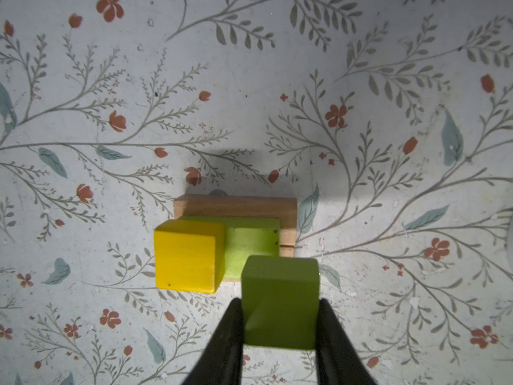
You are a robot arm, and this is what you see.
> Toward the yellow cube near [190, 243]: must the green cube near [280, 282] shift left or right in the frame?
left
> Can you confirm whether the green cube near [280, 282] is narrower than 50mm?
yep
